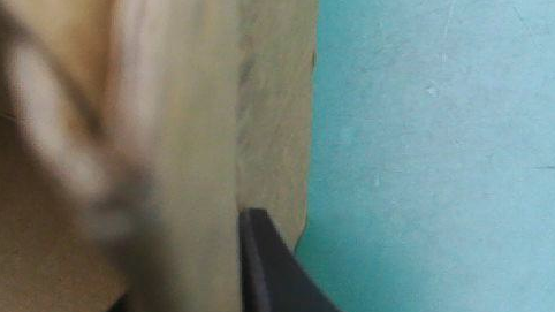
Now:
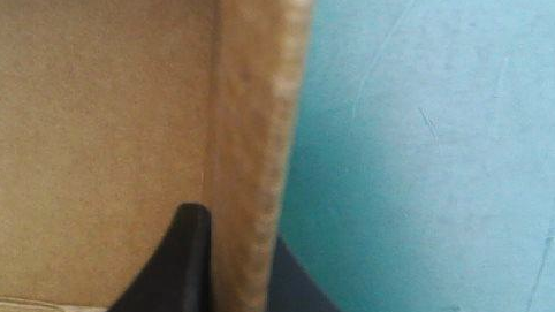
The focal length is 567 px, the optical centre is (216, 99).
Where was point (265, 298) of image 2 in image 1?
on the gripper
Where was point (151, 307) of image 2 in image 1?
on the gripper
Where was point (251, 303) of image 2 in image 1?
on the gripper
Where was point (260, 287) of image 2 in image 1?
on the gripper
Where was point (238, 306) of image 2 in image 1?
on the gripper
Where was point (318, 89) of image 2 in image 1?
out of view
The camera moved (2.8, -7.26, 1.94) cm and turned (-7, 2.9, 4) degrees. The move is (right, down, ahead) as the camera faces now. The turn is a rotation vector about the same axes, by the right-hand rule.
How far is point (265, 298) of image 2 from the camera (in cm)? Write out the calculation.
Match in image 1: it moves with the camera, so can't triangulate
Estimated depth: about 8.2 cm
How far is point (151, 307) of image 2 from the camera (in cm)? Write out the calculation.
Match in image 1: it moves with the camera, so can't triangulate
Estimated depth: about 8.1 cm
